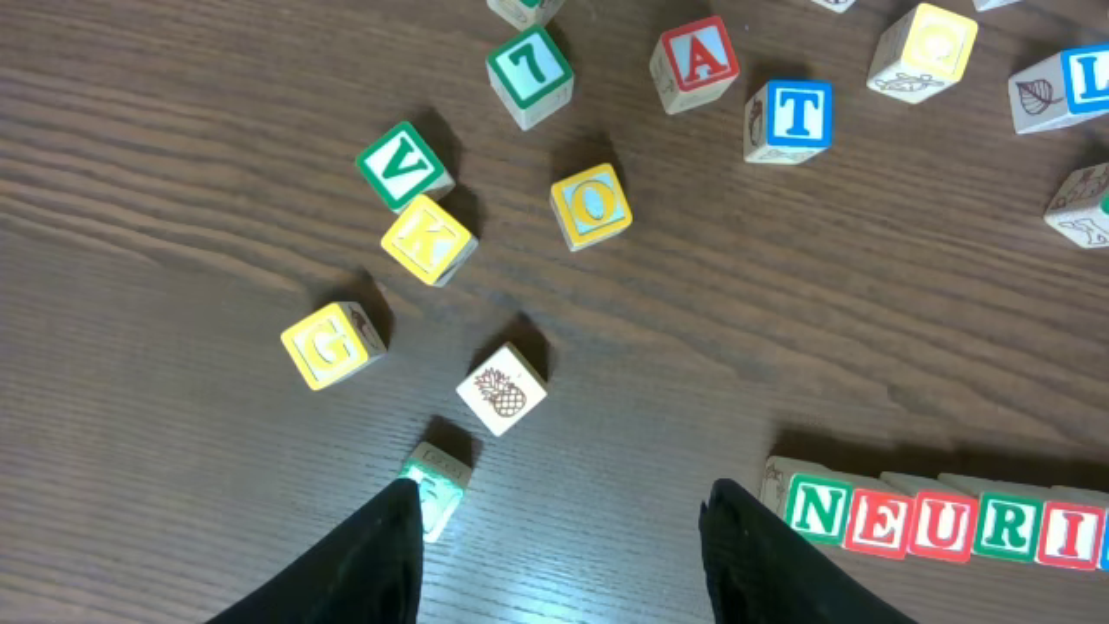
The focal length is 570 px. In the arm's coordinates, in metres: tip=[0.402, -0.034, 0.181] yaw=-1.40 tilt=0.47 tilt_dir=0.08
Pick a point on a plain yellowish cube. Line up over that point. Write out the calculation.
Plain yellowish cube: at (428, 241)
Spot straight below the gripper: (539, 393)
Gap right in the image ~ -0.049 m
Gap up in the image ~ 0.067 m
Image right, in the arm's axes = (cos(yaw), sin(yaw)) = (cos(-1.40), sin(-1.40)) = (0.170, -0.985)
Image up, in the arm's axes = (-sin(yaw), cos(yaw)) = (0.985, 0.170)
Move = gap right * image right + gap up * image up = -0.049 * (0.170, -0.985) + 0.067 * (0.985, 0.170) = (0.058, 0.060) m
New position = tip + move = (0.402, -0.034) + (0.058, 0.060) = (0.460, 0.026) m
Length of the move = sqrt(0.058**2 + 0.060**2) = 0.083 m
Lined up before moving (within 0.02 m)? 0.083 >= 0.02, so no
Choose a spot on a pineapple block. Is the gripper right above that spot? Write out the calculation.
Pineapple block: at (503, 390)
Spot straight below the gripper: (539, 393)
Gap right in the image ~ -0.016 m
Gap up in the image ~ 0.002 m
Image right, in the arm's axes = (cos(yaw), sin(yaw)) = (cos(-1.40), sin(-1.40)) = (0.170, -0.985)
Image up, in the arm's axes = (-sin(yaw), cos(yaw)) = (0.985, 0.170)
Move = gap right * image right + gap up * image up = -0.016 * (0.170, -0.985) + 0.002 * (0.985, 0.170) = (-0.001, 0.016) m
New position = tip + move = (0.402, -0.034) + (-0.001, 0.016) = (0.401, -0.018) m
Length of the move = sqrt((-0.001)**2 + 0.016**2) = 0.016 m
Lined up (within 0.02 m)? 0.016 < 0.02, so yes
